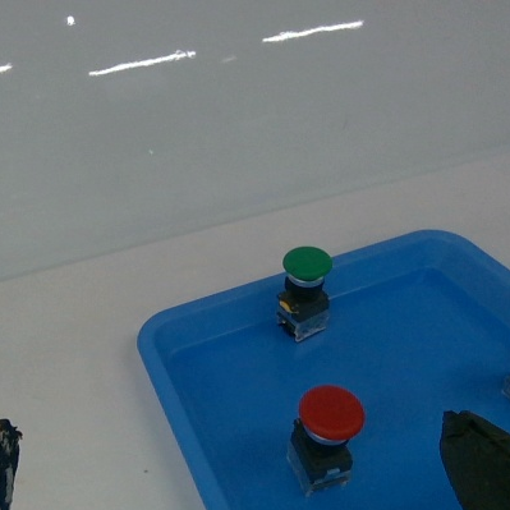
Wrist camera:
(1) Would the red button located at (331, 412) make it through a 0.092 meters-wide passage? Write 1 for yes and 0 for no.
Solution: 1
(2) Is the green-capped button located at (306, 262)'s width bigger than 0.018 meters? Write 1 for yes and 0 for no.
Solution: 1
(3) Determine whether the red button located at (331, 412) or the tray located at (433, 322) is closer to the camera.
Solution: the red button
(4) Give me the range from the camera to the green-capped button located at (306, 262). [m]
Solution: 0.398 meters
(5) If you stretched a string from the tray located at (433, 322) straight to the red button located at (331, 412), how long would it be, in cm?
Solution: 20.2 centimeters
